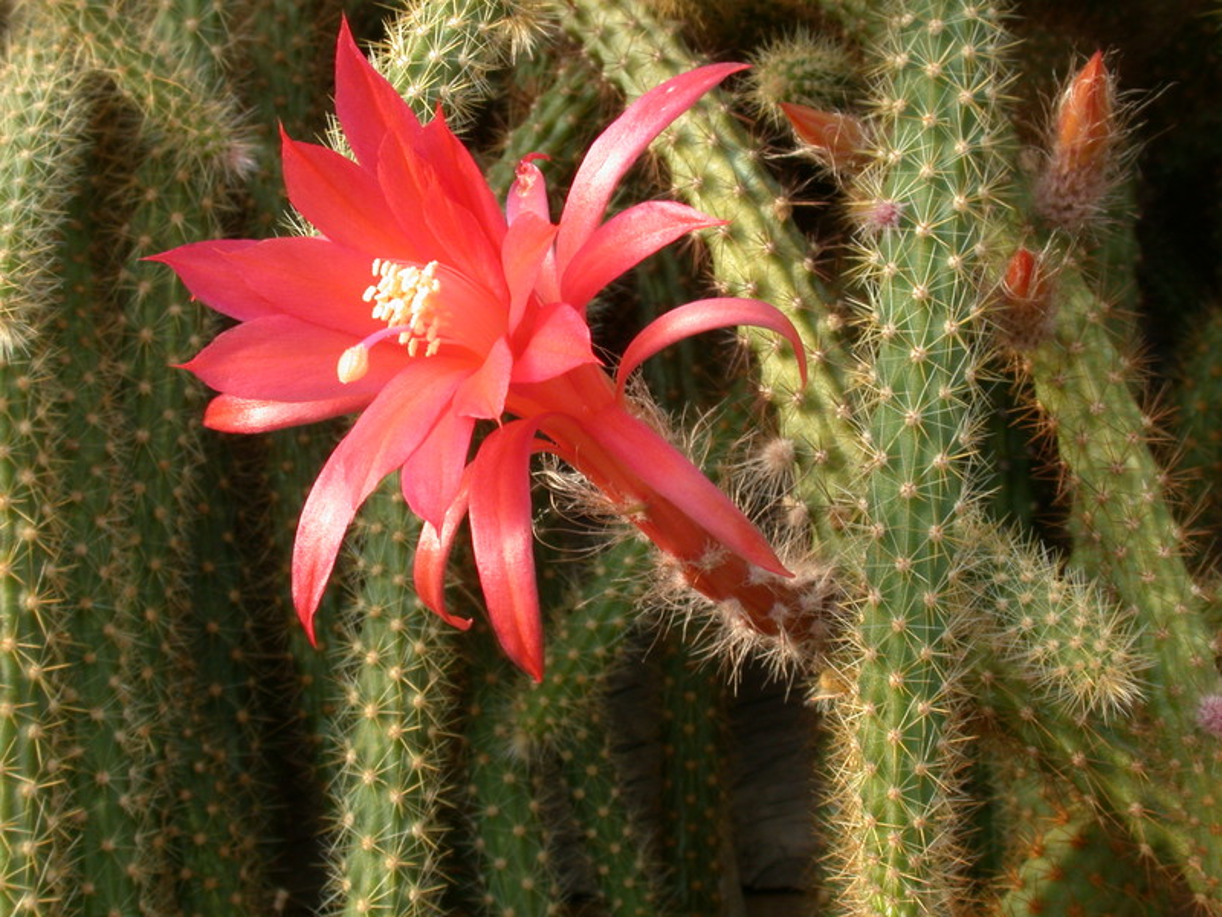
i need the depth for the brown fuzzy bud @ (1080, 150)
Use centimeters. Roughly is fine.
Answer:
roughly 29 cm
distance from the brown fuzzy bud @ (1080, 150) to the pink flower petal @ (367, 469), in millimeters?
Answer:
roughly 134 mm
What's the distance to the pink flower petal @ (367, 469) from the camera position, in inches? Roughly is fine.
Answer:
roughly 9 in
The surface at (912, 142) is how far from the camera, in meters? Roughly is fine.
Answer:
roughly 0.27 m
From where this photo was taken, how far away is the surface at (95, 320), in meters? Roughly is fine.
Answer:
roughly 0.32 m
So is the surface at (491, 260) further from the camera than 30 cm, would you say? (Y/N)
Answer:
N
